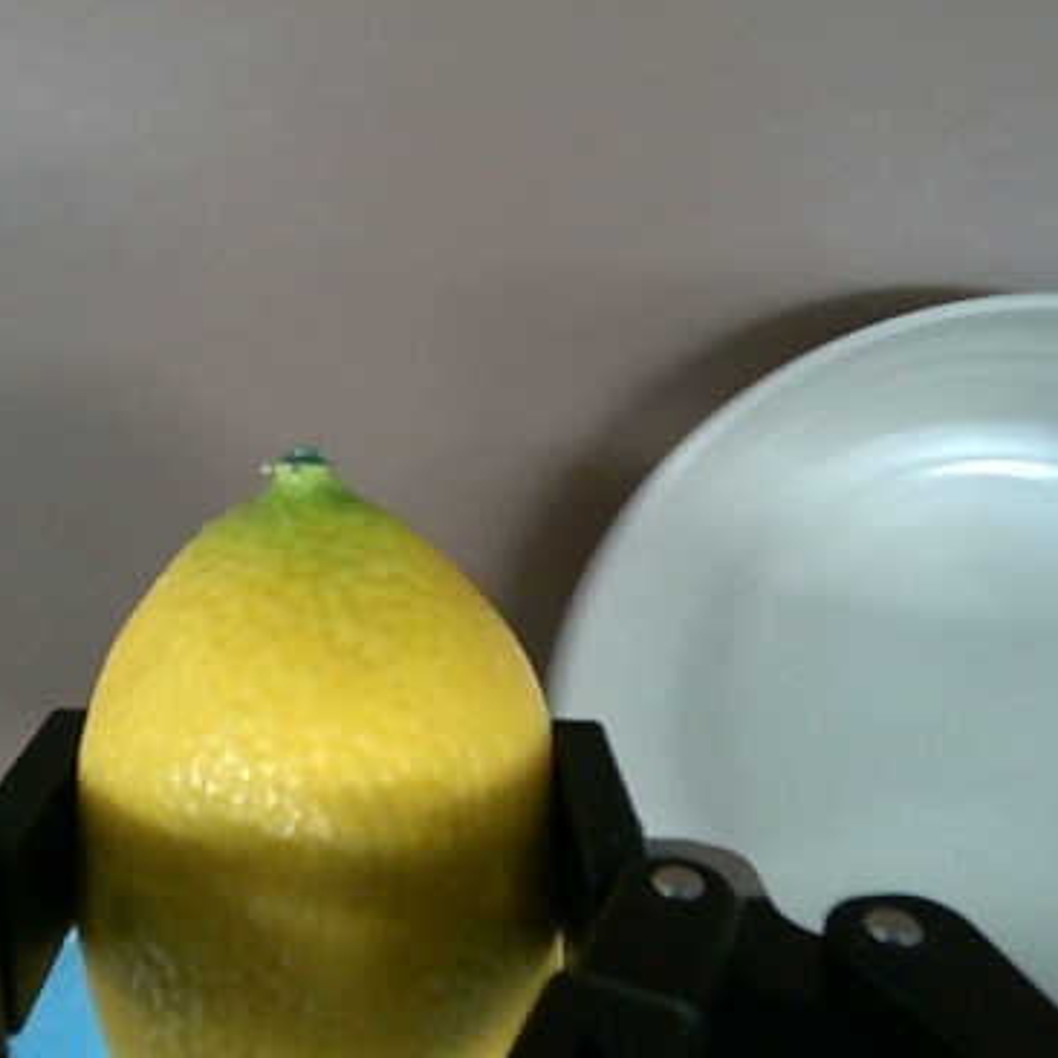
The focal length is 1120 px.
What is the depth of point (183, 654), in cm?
13.1
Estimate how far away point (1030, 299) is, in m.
0.225
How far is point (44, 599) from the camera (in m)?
0.270
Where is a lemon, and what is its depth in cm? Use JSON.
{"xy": [313, 753], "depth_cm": 12.1}
